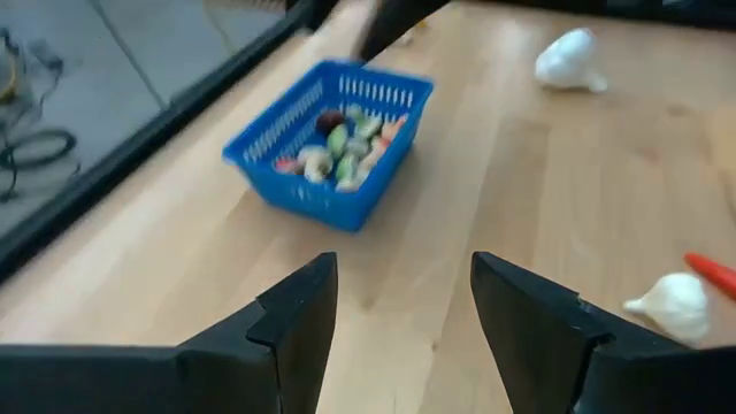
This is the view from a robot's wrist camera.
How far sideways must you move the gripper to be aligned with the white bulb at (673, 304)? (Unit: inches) Right: 6.4 inches.
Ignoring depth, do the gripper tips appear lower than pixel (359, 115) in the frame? Yes.
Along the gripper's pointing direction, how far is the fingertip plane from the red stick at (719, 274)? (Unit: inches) Approx. 4.8 inches.
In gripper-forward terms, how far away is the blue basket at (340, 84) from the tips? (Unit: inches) Approx. 11.0 inches.
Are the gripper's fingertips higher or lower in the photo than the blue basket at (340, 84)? Lower.
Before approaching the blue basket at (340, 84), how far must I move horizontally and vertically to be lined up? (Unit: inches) Left: 1.6 inches, up: 1.9 inches.
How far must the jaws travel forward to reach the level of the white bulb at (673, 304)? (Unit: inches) Approx. 3.3 inches.
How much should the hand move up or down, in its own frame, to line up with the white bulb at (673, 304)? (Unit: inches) Down: 2.6 inches.
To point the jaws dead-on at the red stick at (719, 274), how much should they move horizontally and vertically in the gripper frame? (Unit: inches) Right: 8.7 inches, down: 2.7 inches.
